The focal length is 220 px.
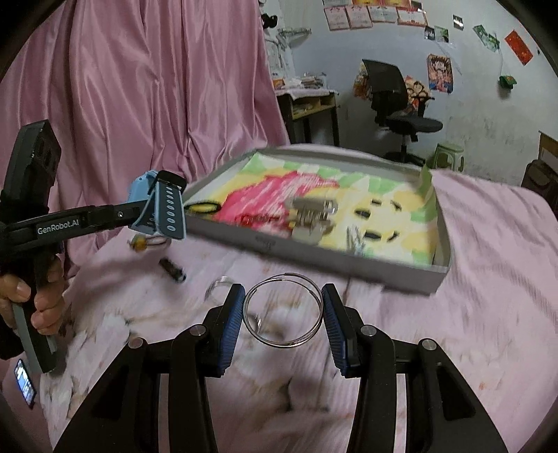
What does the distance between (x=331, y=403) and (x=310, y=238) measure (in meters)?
0.165

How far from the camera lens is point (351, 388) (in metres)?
0.112

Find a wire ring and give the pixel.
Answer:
(283, 343)

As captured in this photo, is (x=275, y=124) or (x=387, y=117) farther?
(x=387, y=117)

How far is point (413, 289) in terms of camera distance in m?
0.169

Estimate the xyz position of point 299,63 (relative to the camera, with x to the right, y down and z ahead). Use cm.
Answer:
(17.8, -165.0, 157.1)

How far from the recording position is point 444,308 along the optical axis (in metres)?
0.148

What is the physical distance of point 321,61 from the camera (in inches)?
58.78

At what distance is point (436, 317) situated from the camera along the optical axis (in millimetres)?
141

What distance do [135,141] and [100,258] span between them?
0.396 m

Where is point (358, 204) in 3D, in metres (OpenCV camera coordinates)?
(0.110, -0.043, 0.288)

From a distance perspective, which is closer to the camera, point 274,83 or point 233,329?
point 233,329

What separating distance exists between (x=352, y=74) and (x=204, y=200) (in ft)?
6.466

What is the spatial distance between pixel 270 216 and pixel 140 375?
0.827ft

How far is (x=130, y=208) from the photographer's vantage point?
143mm

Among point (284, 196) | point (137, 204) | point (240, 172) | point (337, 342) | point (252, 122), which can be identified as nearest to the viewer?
point (337, 342)

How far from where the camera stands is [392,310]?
156 millimetres

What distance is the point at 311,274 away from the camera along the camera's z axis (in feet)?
0.667
